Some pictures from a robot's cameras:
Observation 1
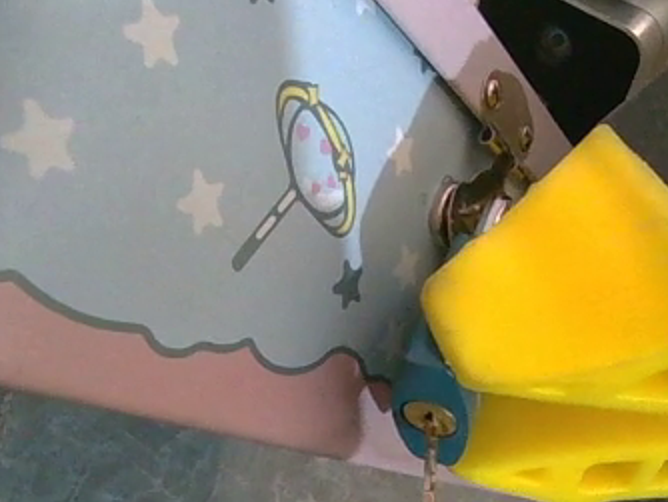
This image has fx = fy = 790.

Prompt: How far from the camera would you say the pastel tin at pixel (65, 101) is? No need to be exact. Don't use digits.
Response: seventy millimetres

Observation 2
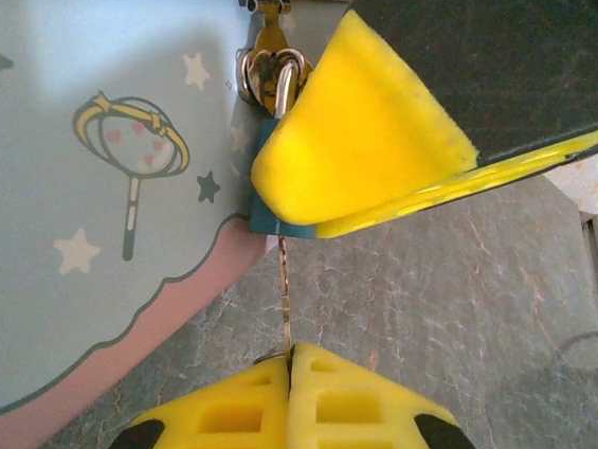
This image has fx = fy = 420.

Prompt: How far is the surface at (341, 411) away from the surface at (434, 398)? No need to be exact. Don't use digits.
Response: one hundred eighty-four millimetres

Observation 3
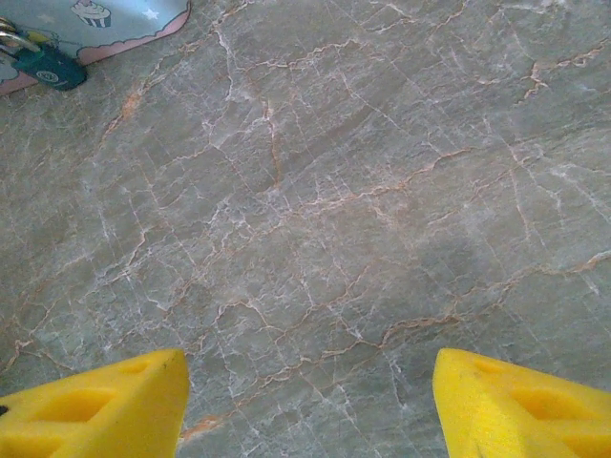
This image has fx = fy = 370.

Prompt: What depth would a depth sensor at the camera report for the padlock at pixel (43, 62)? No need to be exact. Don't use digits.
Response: one hundred ninety-seven millimetres

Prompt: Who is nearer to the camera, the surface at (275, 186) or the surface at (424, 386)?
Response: the surface at (424, 386)

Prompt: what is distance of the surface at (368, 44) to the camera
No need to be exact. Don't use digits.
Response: one hundred sixty-one millimetres

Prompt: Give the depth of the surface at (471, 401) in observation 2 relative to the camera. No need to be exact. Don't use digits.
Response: two hundred forty-five millimetres

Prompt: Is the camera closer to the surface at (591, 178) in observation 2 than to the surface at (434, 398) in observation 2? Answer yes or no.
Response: no

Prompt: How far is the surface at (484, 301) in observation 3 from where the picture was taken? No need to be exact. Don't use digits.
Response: one hundred thirty-five millimetres

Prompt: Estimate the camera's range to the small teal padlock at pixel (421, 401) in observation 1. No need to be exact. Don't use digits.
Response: one hundred one millimetres

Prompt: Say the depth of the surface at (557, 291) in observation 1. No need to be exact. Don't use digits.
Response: ninety-two millimetres

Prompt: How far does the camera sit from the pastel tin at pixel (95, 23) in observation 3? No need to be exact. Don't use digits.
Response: one hundred eighty-four millimetres

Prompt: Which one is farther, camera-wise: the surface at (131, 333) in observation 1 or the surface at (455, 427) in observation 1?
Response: the surface at (455, 427) in observation 1

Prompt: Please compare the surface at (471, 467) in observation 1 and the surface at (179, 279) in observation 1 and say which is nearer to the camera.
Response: the surface at (179, 279) in observation 1

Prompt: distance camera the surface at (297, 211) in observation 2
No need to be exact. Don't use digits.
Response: seventy-nine millimetres

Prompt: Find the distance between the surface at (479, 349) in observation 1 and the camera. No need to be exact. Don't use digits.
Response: ninety-one millimetres

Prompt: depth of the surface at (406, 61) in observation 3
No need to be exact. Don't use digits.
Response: one hundred fifty-four millimetres

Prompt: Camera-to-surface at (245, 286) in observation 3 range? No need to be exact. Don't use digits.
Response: one hundred sixty-eight millimetres

